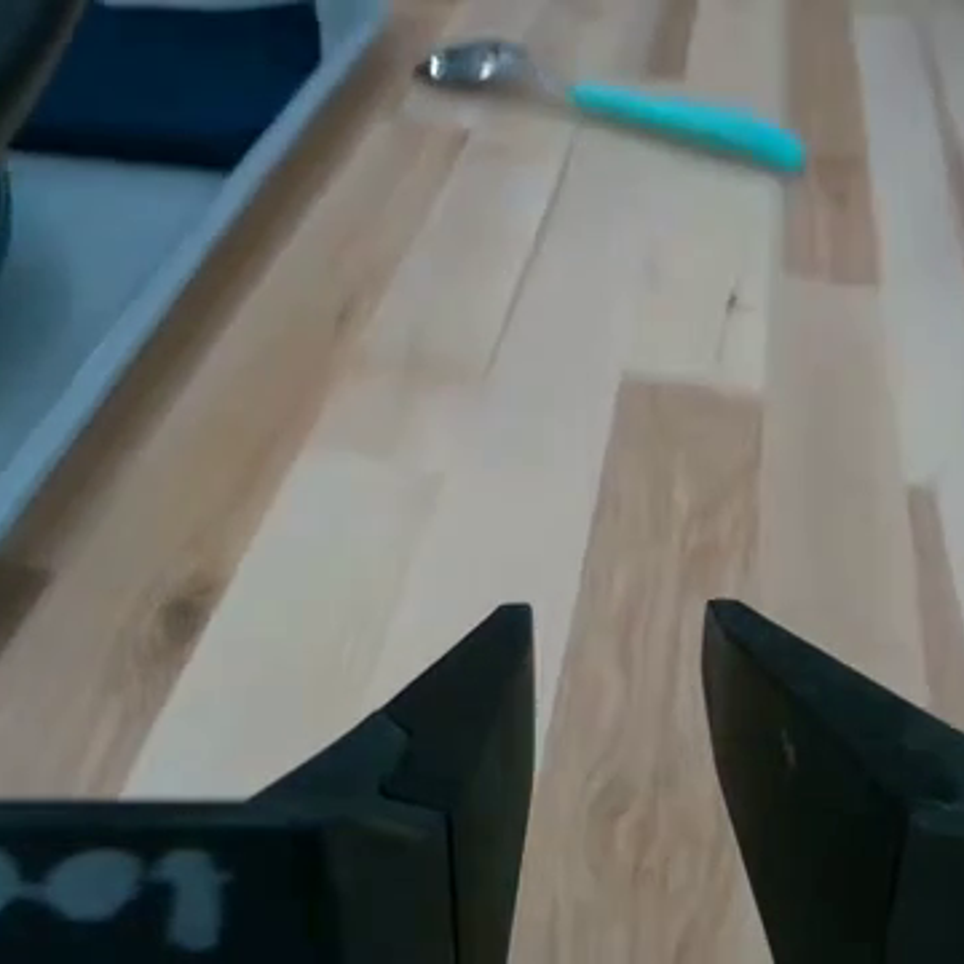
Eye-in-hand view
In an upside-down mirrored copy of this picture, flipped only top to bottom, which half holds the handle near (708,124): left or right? Right.
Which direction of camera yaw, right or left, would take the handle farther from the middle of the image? Left.
